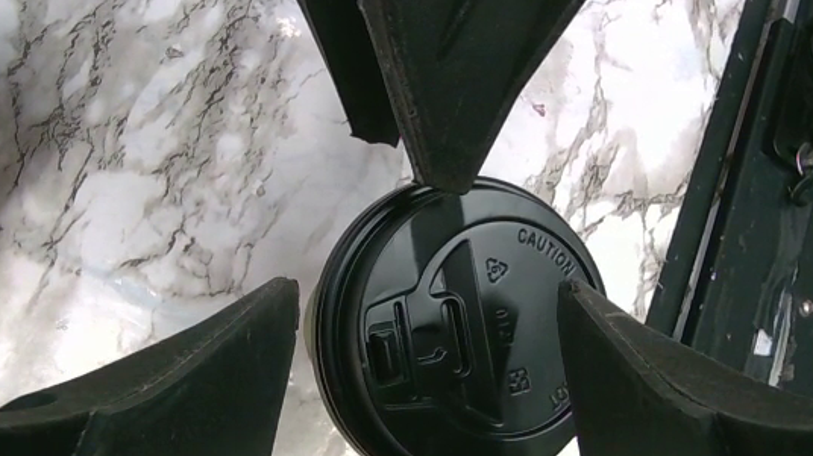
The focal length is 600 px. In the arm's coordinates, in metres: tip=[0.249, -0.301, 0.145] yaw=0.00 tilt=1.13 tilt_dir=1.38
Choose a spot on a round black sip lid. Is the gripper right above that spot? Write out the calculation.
Round black sip lid: at (433, 334)
Where the gripper would land: (420, 295)
Gap right in the picture ≈ 0.004 m
Gap up in the picture ≈ -0.010 m
Picture right, in the arm's axes = (cos(yaw), sin(yaw)) = (cos(0.00), sin(0.00)) = (1.000, 0.000)
Picture up, in the arm's axes = (-sin(yaw), cos(yaw)) = (0.000, 1.000)
Move = gap right · picture right + gap up · picture up = 0.004 · (1.000, 0.000) + (-0.010) · (0.000, 1.000) = (0.004, -0.010) m
Goal = tip + move = (0.249, -0.301) + (0.004, -0.010) = (0.253, -0.311) m
Length of the move = √(0.004² + (-0.010)²) = 0.011 m
Lined up (within 0.02 m)? 0.011 < 0.02, so yes
